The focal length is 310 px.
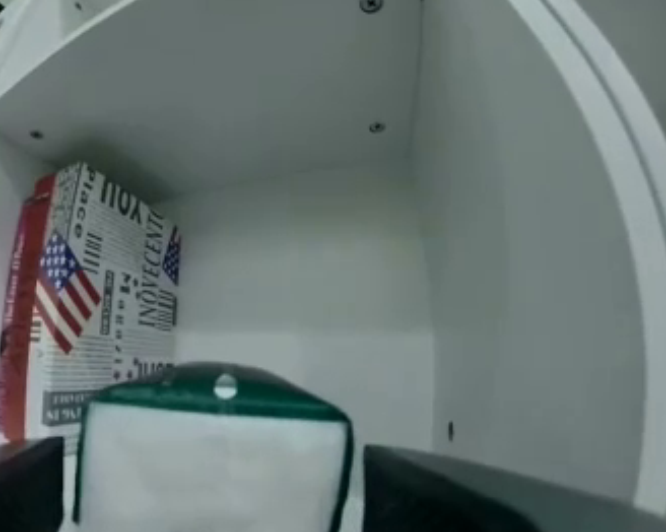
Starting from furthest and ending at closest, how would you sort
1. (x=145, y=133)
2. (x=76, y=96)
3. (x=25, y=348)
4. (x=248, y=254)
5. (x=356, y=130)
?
1. (x=248, y=254)
2. (x=356, y=130)
3. (x=145, y=133)
4. (x=76, y=96)
5. (x=25, y=348)

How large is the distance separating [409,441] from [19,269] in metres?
0.40

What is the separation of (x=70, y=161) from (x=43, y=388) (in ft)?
0.85

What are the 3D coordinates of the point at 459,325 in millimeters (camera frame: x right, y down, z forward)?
(94, 41, 232)

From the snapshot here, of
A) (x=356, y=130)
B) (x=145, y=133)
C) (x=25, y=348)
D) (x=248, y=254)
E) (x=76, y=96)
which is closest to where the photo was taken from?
(x=25, y=348)

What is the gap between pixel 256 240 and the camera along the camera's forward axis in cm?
34.5

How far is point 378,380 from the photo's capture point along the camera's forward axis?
29.2 centimetres

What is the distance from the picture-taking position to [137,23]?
155mm

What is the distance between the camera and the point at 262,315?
12.60 inches

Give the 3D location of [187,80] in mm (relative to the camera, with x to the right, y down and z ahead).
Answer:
(-105, -156, 214)

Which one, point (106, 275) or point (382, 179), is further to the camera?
point (382, 179)

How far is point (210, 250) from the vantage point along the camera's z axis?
349 mm

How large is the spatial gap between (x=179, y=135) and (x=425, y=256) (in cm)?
27.0

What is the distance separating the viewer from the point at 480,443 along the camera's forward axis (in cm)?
17.6

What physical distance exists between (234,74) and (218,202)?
17.6cm

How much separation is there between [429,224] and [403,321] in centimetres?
9.3

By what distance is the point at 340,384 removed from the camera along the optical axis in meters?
0.29

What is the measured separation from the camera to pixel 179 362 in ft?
1.02

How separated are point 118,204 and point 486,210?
0.30 metres

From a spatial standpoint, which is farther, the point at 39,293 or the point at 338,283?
the point at 338,283

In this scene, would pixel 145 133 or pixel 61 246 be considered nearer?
pixel 61 246

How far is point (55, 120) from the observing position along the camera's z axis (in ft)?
0.66

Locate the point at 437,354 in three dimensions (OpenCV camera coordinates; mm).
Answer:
(97, 77, 285)
